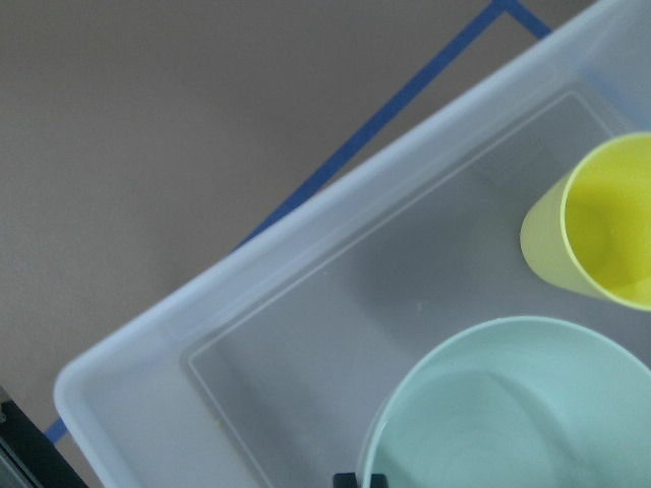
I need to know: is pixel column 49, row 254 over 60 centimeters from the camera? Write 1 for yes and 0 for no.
0
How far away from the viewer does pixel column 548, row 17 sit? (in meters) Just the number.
0.291
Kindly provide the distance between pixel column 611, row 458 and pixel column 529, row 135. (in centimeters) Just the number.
17.8
